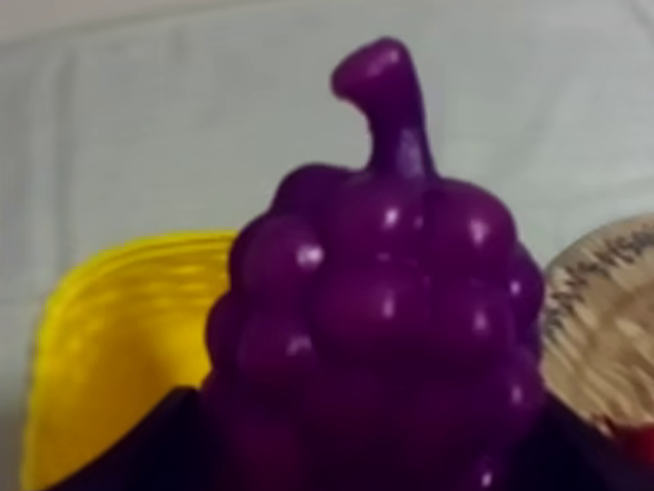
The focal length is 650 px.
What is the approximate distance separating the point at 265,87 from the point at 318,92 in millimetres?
42

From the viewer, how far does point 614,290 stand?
0.438 m

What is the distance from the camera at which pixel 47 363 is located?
0.310 meters

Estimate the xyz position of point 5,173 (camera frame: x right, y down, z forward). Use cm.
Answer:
(-25.2, -5.8, 45.9)

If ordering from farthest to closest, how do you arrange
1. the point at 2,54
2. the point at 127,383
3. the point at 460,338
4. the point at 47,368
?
1. the point at 2,54
2. the point at 127,383
3. the point at 47,368
4. the point at 460,338

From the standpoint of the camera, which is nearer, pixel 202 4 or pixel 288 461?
pixel 288 461

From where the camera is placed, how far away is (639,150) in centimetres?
49.4

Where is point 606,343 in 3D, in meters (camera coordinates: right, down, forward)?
(0.200, 0.069, 0.427)

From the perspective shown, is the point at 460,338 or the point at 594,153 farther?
the point at 594,153

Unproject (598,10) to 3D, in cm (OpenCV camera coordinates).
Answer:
(26.0, -22.9, 55.2)

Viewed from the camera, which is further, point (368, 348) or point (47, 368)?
point (47, 368)

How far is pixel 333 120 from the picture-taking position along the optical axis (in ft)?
1.598

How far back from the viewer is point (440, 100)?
1.640ft

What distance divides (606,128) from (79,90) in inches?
17.25

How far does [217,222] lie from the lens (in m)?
0.451

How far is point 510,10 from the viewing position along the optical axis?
1.778 feet

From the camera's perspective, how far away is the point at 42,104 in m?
0.484

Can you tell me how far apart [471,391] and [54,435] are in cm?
27.6

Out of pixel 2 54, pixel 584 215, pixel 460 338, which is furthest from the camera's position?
pixel 2 54

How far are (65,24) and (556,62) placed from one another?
42.9 cm

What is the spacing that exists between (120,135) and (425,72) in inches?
9.76

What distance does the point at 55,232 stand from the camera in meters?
0.443

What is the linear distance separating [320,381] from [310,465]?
0.052ft
